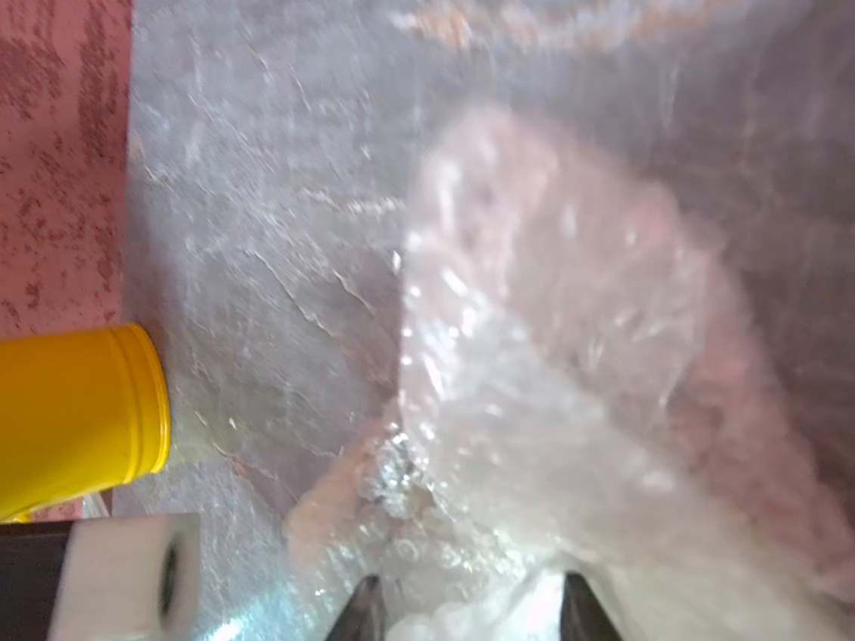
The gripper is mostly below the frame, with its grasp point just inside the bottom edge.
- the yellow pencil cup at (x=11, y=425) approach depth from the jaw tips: 14.7 cm.
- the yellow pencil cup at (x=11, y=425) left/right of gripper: Left.
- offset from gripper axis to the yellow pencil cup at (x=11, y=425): Left by 23.3 cm, down by 7.2 cm.
